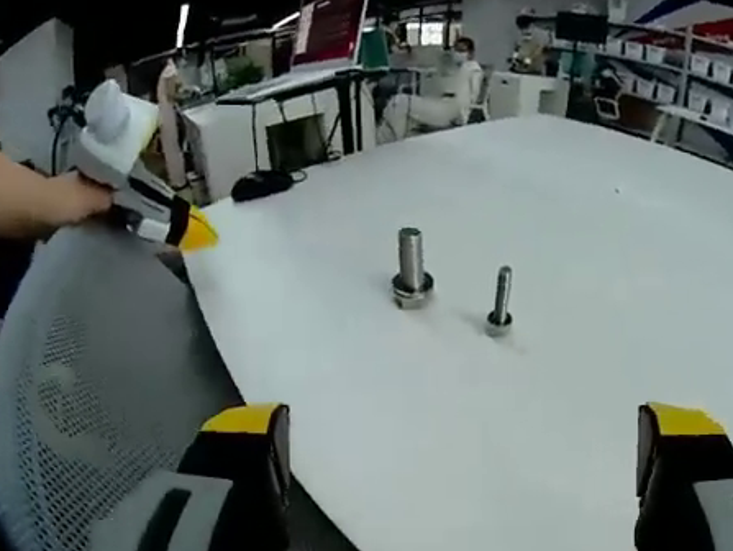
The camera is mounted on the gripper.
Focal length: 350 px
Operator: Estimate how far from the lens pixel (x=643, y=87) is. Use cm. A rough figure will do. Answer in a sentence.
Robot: Pixel (x=643, y=87) has a depth from the camera of 307cm.
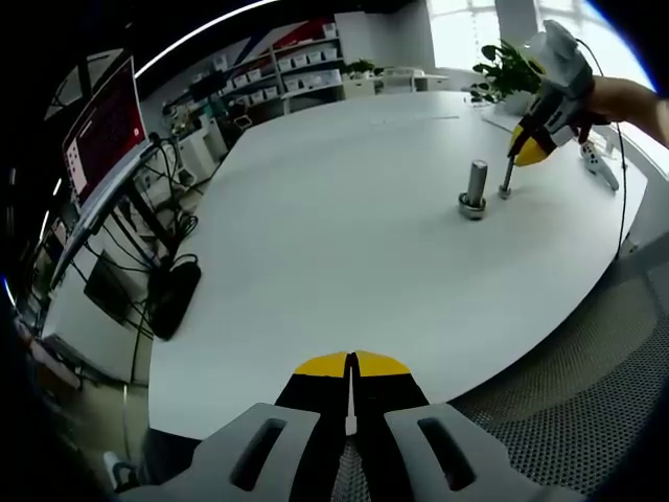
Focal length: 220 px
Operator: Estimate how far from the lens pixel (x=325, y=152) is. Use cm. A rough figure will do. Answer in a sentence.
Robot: Pixel (x=325, y=152) has a depth from the camera of 43cm.
